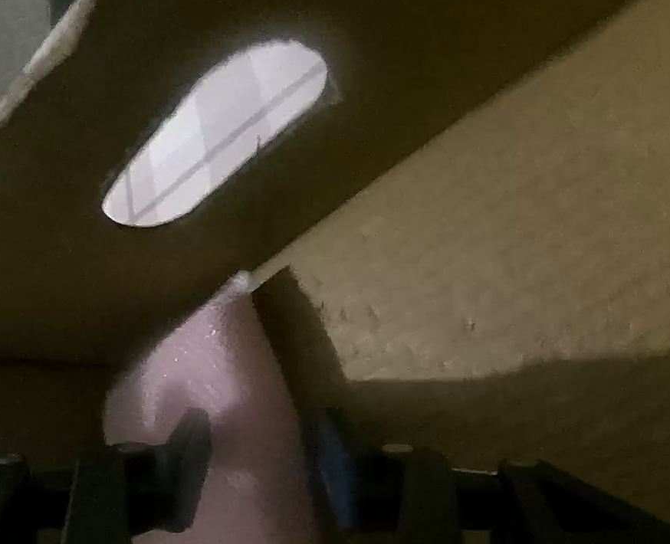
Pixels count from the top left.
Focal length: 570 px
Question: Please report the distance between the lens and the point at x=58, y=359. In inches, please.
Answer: Its depth is about 7.3 in.

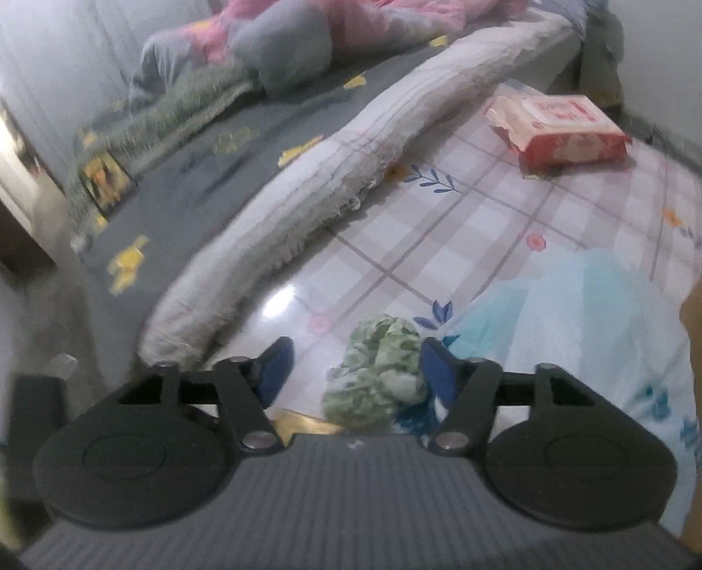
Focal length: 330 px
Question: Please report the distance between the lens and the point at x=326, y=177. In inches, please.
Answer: Its depth is about 12.5 in.

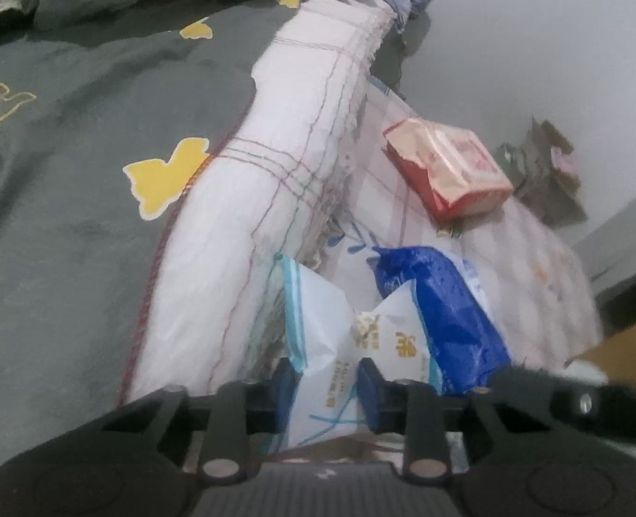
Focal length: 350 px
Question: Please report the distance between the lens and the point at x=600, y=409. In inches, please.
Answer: Its depth is about 3.1 in.

